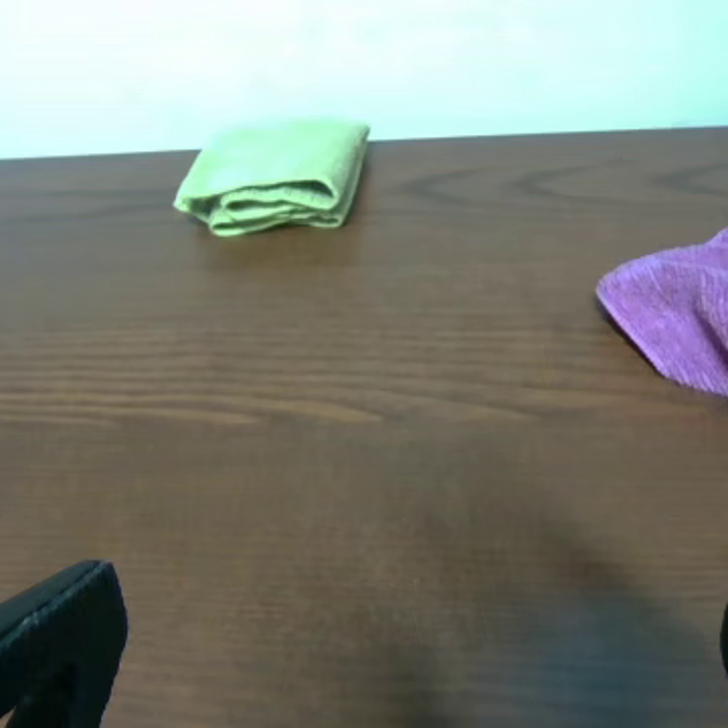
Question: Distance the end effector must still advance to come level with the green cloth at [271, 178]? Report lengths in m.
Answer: I'd say 0.391 m.

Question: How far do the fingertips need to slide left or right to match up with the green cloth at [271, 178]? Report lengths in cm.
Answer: Something like 10.0 cm left.

